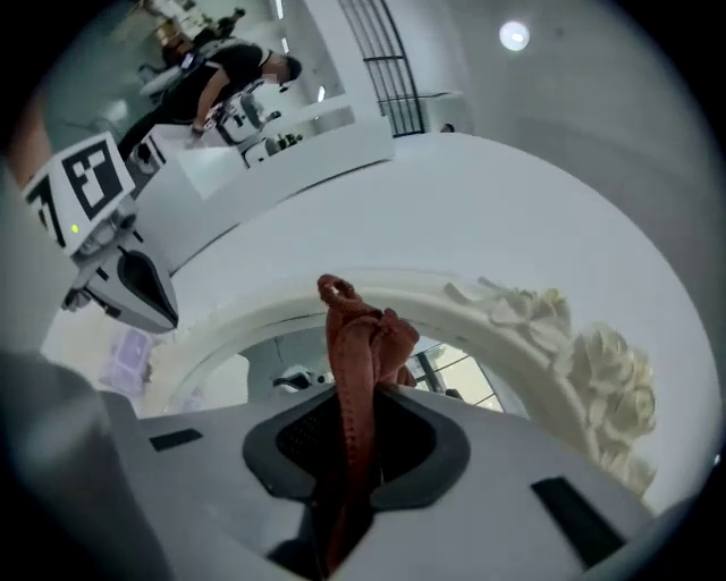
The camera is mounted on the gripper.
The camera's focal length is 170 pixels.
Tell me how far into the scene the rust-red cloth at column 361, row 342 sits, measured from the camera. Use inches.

The camera is 3.7 in from the rust-red cloth at column 361, row 342.

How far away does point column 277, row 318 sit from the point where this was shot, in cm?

It's 19.7 cm away.

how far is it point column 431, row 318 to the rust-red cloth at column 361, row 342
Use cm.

Approximately 6.6 cm.

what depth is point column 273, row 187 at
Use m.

Estimated at 0.728 m.

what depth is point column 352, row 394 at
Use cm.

The depth is 8.2 cm.

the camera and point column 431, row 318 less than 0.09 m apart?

No

